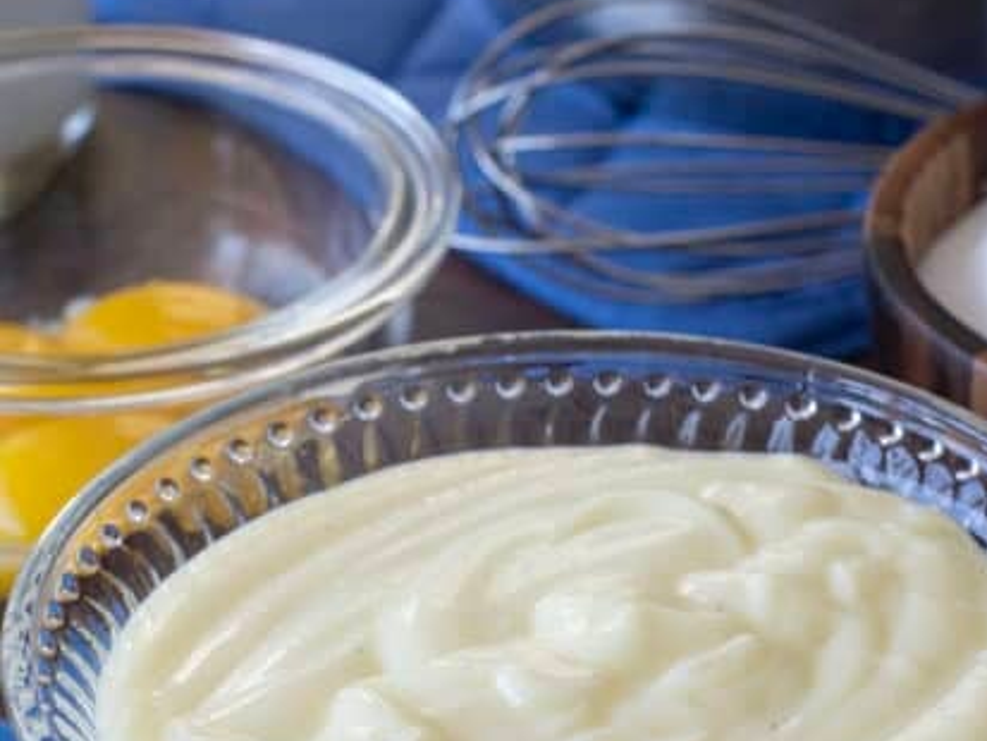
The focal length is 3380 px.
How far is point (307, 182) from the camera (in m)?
0.58
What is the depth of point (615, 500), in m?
0.44
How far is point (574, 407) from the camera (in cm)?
47.4
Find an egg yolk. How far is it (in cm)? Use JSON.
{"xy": [156, 319], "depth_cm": 54.7}
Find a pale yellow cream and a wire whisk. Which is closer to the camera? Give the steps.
Pale yellow cream: at (586, 699), depth ≈ 40.3 cm
Wire whisk: at (682, 144), depth ≈ 58.9 cm
Compare the depths: 40.3 < 58.9
Answer: pale yellow cream
